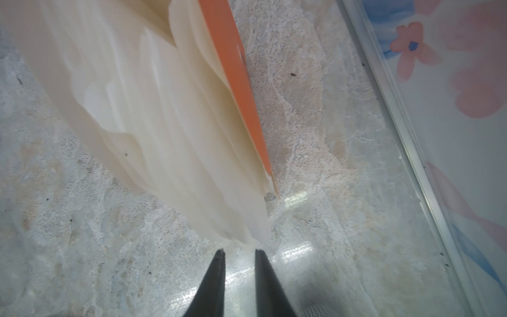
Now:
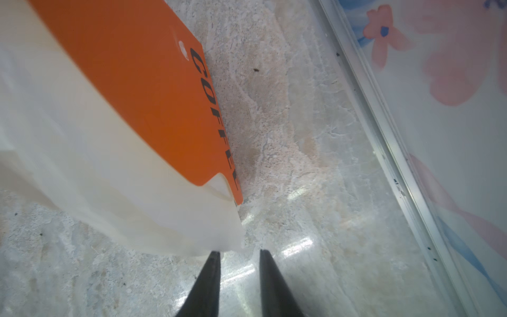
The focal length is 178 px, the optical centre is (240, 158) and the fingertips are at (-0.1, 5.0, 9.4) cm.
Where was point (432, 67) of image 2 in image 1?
[458, 82]
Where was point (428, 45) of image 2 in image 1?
[456, 61]
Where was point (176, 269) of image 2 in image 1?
[202, 260]
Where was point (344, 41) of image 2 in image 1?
[370, 52]
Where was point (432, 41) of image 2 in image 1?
[461, 58]
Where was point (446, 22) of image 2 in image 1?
[476, 41]
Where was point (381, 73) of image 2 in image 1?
[405, 84]
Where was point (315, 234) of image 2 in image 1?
[340, 233]
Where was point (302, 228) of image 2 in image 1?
[328, 226]
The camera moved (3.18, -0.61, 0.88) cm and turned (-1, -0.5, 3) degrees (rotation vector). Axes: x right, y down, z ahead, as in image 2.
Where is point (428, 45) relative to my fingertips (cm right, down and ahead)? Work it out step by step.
Same point in image 1: (456, 61)
Lens distortion: small
With the camera's turn undone = (456, 61) rotated by (1, 0.5, -3) degrees = (457, 44)
Disparity in x = 457 - 428 = 29 px
Pixels from centre = 457 - 240 = 217 px
Depth = (focal length * move right - pixels from centre * move ahead) / disparity = (178 * 3.18 - 217 * 0.88) / 29 = (566.04 - 190.96) / 29 = 375.08 / 29 = 12.9 cm
Right of the camera: about 13.7 cm
Down from the camera: about -7.6 cm
From the fingertips = (right, down, depth) - fingertips = (13.7, -7.6, 12.9) - (-0.1, 5.0, 9.4) = (13.8, -12.6, 3.5) cm
Between the fingers? no
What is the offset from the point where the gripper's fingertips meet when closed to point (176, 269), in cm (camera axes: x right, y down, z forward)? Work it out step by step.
Same point in image 1: (202, 260)
Lens distortion: small
With the camera's turn undone = (202, 260) rotated by (1, 0.5, -3) degrees = (209, 258)
Disparity in x = 209 - 176 = 33 px
Pixels from centre = 209 - 240 = -31 px
Depth = (focal length * move right - pixels from centre * move ahead) / disparity = (178 * 3.18 - (-31) * 0.88) / 33 = (566.04 - (-27.28)) / 33 = 593.32 / 33 = 18.0 cm
Right of the camera: about -6.4 cm
Down from the camera: about 10.6 cm
From the fingertips = (right, down, depth) - fingertips = (-6.4, 10.6, 18.0) - (-0.1, 5.0, 9.4) = (-6.3, 5.6, 8.6) cm
Between the fingers? no
